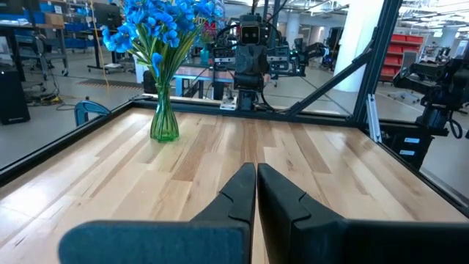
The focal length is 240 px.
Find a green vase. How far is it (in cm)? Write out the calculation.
Position in the image: (165, 129)
Edge pixels: (164, 86), (164, 141)
Span in the image = 141 - 86 = 55 px
Real span ≈ 13.0 cm
Depth = focal length × real span / span in the image = 240 × 13.0 / 55 = 56.7 cm
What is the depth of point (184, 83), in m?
2.034
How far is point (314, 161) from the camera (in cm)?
53.0
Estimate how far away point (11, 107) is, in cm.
283.9
